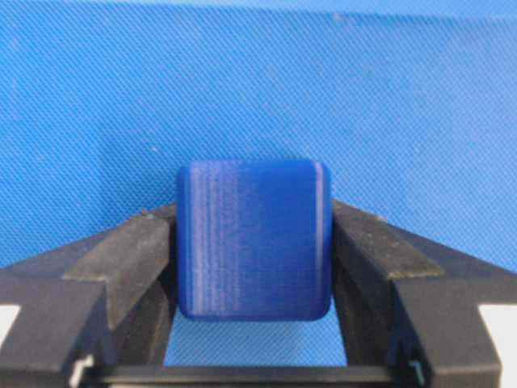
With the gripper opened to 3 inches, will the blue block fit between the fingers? yes
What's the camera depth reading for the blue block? 5.1 inches
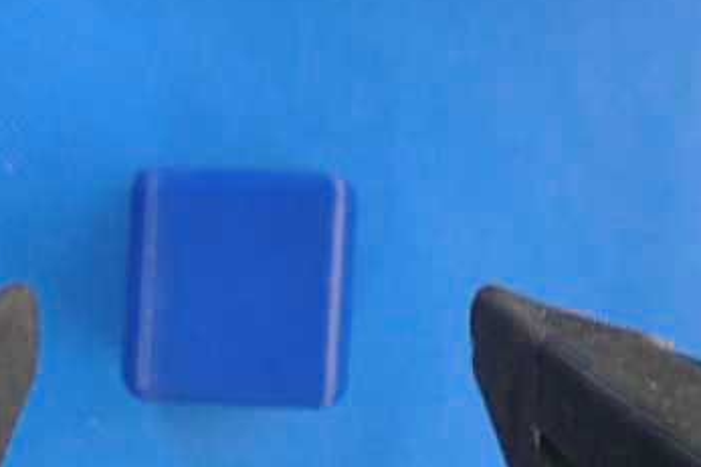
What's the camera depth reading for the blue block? 8.7 inches
